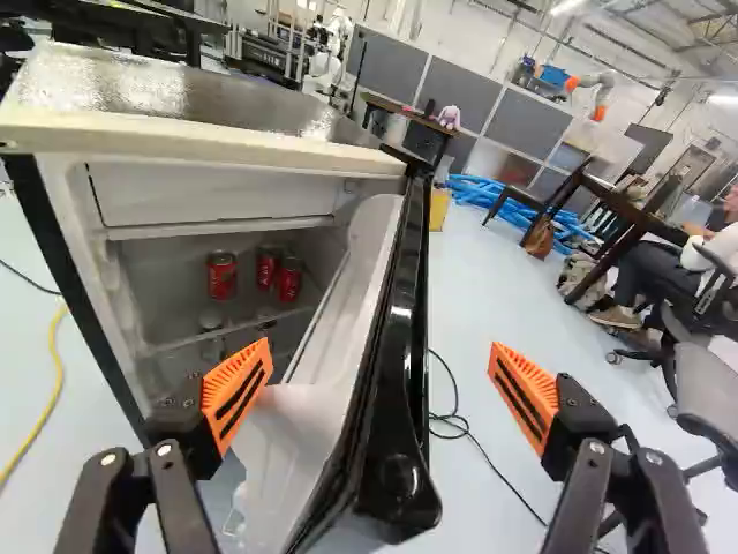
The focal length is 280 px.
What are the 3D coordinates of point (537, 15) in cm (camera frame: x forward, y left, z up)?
(574.3, -337.6, 595.2)

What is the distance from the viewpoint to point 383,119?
3.099m

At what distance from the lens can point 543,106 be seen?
3041mm

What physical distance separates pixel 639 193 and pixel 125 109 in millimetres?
2832

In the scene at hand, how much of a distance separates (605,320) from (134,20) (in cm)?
337.4

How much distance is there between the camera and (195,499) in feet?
0.286

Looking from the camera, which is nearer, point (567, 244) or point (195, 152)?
point (195, 152)

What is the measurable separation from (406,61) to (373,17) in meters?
4.363

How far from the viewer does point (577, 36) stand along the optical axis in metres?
5.807

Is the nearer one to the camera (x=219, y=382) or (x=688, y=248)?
(x=219, y=382)

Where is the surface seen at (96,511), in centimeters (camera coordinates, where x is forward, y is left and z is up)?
(8.1, 8.9, -6.9)

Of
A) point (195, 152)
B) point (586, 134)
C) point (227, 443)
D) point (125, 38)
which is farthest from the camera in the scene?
point (586, 134)

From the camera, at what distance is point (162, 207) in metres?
0.350

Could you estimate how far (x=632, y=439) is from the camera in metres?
1.161

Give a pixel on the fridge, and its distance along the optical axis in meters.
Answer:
[80, 231], 0.239 meters

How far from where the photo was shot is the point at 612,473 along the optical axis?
0.333ft

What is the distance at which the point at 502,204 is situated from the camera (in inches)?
121.75

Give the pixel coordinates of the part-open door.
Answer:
(406, 324)

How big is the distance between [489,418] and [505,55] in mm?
8110
